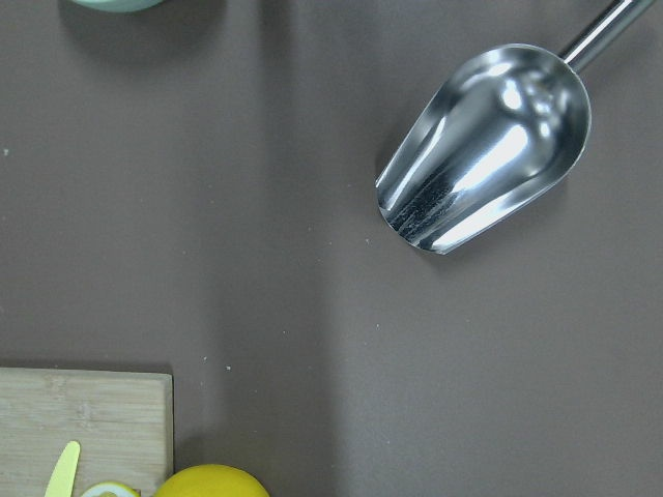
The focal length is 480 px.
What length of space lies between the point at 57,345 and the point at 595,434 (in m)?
0.413

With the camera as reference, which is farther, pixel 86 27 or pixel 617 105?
pixel 86 27

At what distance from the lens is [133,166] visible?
37.1 cm

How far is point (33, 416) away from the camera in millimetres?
367

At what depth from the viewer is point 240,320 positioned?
36.5 cm

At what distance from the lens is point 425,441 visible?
0.354 m

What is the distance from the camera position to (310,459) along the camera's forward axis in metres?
0.363

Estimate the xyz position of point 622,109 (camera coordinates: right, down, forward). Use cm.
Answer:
(20.3, -9.7, 33.5)

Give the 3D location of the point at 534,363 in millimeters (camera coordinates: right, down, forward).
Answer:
(145, 84, 345)

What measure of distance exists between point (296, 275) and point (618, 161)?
0.244 meters

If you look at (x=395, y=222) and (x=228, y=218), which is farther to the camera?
(x=228, y=218)

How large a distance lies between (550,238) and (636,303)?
0.246 ft

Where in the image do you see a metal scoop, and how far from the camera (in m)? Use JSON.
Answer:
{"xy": [482, 144], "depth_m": 0.320}

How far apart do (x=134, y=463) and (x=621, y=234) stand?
393 millimetres

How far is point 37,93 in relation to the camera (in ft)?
1.241

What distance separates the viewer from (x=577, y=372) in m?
0.342

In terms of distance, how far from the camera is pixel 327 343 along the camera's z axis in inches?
14.14

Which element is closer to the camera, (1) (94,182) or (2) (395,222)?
(2) (395,222)
